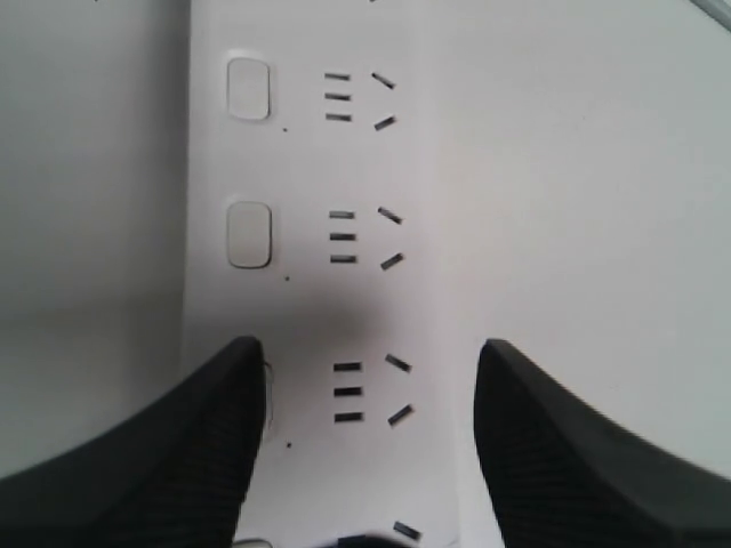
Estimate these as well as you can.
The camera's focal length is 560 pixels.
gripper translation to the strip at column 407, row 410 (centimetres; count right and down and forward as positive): 1.0, 2.3, 3.0
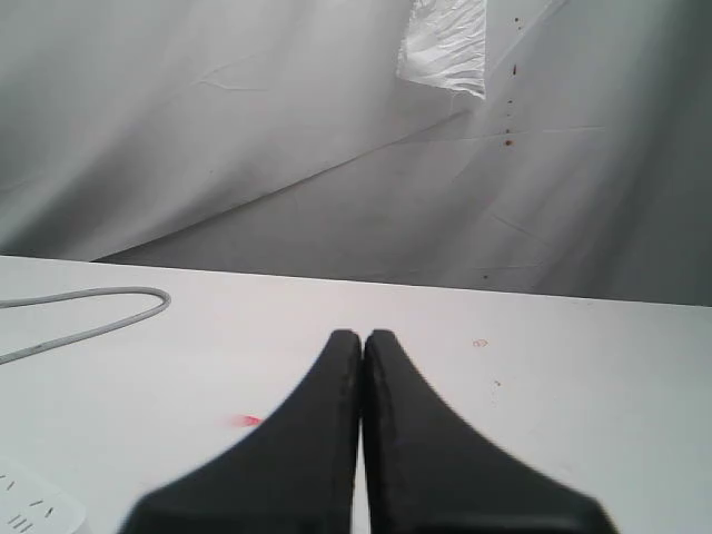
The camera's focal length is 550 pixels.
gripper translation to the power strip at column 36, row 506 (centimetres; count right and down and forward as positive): -19.4, 19.4, 16.1
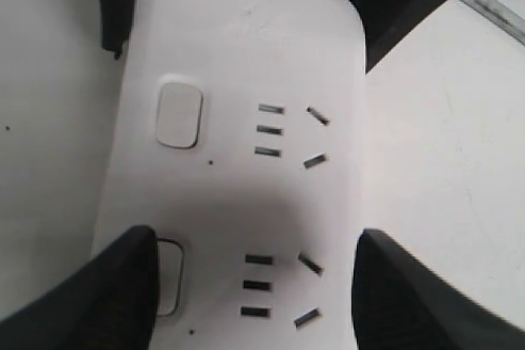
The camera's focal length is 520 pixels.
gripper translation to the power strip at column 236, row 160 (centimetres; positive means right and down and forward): -0.5, -2.0, 3.2
